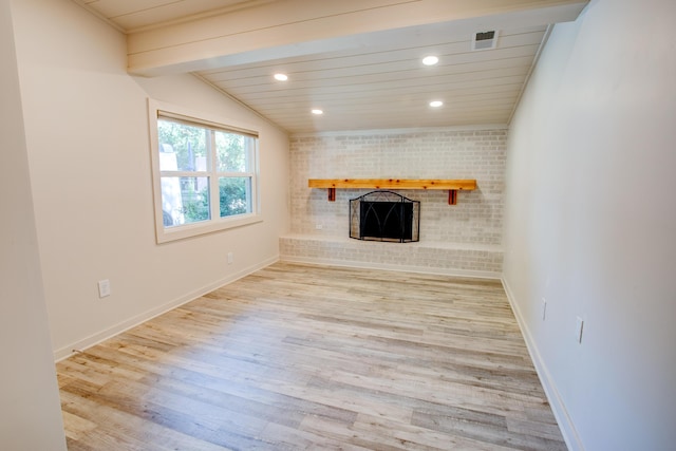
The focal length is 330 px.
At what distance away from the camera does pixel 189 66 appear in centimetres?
258

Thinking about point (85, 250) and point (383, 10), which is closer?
point (383, 10)

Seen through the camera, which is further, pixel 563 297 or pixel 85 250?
pixel 85 250

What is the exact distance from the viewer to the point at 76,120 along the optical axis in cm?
243

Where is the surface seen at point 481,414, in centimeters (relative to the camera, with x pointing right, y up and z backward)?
(80, -105, -185)

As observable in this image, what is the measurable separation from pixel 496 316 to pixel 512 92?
91.3 inches

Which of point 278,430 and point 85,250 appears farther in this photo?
point 85,250

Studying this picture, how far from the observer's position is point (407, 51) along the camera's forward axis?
2.78m

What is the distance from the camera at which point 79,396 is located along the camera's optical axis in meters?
2.00

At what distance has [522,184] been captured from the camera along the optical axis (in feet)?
10.7

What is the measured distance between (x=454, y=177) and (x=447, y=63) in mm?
2226

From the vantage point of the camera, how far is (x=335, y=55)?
9.67 ft

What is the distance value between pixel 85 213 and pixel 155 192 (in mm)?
664

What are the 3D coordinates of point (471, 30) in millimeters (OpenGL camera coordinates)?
(787, 1150, -1961)

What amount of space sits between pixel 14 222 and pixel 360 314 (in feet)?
8.97

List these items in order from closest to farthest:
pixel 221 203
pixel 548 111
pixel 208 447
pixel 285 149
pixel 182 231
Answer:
pixel 208 447
pixel 548 111
pixel 182 231
pixel 221 203
pixel 285 149

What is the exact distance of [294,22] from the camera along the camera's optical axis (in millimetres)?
2156

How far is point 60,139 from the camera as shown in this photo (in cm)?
234

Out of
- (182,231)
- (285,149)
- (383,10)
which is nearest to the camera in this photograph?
(383,10)

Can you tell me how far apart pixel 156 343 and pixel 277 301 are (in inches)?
48.5

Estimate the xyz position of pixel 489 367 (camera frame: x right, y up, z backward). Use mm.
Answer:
(1059, -989, -2328)

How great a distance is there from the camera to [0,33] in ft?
2.99

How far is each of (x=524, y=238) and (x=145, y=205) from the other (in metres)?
3.46
